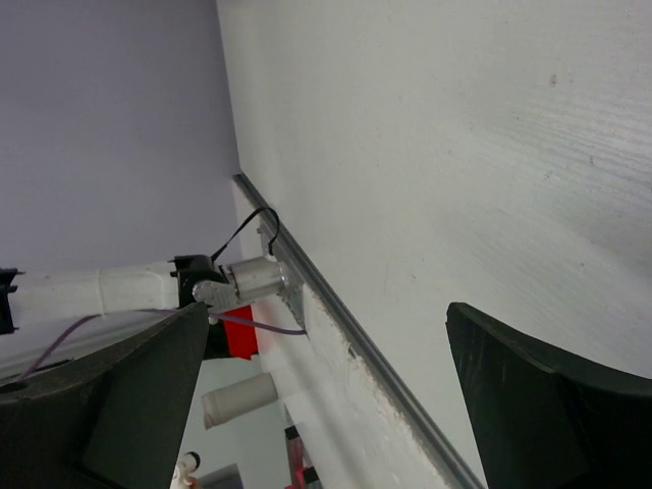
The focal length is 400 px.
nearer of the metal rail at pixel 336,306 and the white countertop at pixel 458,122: The white countertop.
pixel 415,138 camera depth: 25.2 centimetres.
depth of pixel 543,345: 9.6 centimetres.
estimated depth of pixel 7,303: 46.1 centimetres.
